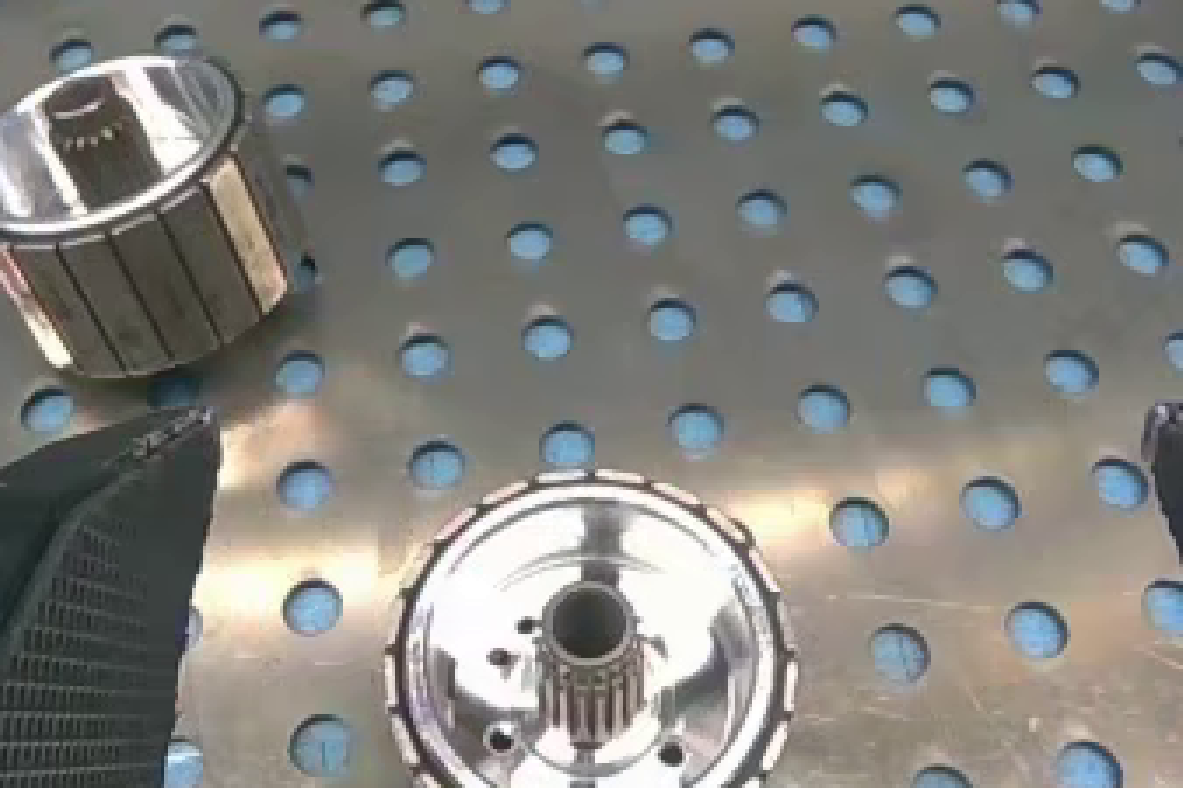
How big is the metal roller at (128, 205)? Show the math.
True size ~ 4.7 cm
Edge pixels: (64, 77), (204, 355)
Size in pixels = sqrt((204 - 64)**2 + (355 - 77)**2) = 311 px
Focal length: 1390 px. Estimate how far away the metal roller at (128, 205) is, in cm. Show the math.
Depth = focal length * true size / size in pixels = 1390 * 4.7 / 311 = 21.0 cm
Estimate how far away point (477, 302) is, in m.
0.225
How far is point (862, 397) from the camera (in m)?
0.213
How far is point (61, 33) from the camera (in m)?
0.264
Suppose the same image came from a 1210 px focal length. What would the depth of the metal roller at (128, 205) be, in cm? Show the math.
Depth = focal length * true size / size in pixels = 1210 * 4.7 / 311 = 18.3 cm
